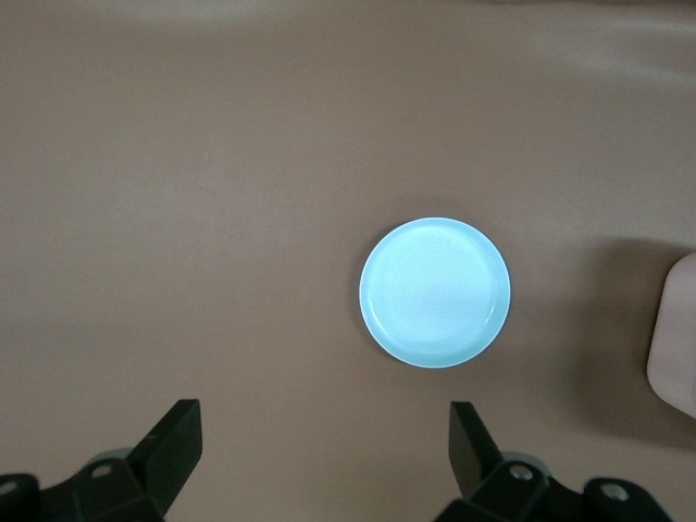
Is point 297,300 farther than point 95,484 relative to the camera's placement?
Yes

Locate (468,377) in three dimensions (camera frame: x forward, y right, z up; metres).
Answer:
(0.540, 0.150, -0.144)

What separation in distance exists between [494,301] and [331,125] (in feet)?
0.991

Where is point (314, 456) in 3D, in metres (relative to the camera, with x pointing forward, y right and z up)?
(0.544, -0.047, -0.247)

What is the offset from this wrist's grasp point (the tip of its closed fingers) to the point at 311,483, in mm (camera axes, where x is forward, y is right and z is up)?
(381, -42, -221)

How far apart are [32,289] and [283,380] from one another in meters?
0.345

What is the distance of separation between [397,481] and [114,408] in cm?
37.9

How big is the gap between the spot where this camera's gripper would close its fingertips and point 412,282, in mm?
381

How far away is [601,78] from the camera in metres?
0.528

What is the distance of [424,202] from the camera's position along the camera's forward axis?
0.534 meters

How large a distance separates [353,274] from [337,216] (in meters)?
0.076

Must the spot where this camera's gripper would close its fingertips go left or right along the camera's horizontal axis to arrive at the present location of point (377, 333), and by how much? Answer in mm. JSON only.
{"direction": "right", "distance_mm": 43}

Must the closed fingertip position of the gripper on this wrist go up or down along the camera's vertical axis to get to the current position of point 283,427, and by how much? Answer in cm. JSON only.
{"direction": "down", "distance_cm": 14.7}

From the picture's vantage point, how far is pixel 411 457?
543 mm

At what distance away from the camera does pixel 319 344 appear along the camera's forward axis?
0.540 metres

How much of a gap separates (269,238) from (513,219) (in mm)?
312

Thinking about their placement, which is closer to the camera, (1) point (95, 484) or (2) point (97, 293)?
(1) point (95, 484)

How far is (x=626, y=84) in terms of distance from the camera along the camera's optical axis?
0.528 m

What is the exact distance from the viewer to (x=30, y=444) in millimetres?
545

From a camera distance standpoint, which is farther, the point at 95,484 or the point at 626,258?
the point at 626,258

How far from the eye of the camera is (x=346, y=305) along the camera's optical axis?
538mm

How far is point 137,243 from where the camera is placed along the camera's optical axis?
53.7 centimetres

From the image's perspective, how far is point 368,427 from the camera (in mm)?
542

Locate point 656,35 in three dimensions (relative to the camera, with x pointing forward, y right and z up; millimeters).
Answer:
(526, 382, 289)

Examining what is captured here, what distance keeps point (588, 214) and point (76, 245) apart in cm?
65.6
